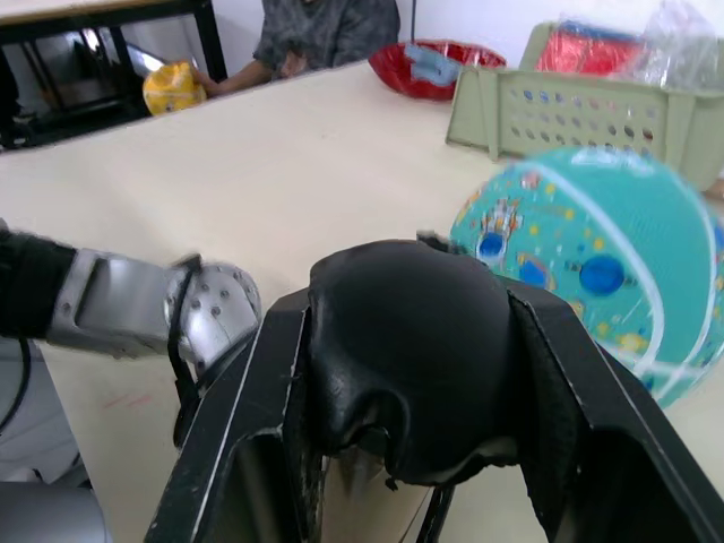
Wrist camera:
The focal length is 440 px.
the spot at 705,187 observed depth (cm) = 44.8
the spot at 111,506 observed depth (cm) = 27.0
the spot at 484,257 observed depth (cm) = 24.4
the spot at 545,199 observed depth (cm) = 23.3
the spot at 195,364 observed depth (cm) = 26.0
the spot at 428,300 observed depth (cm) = 6.8
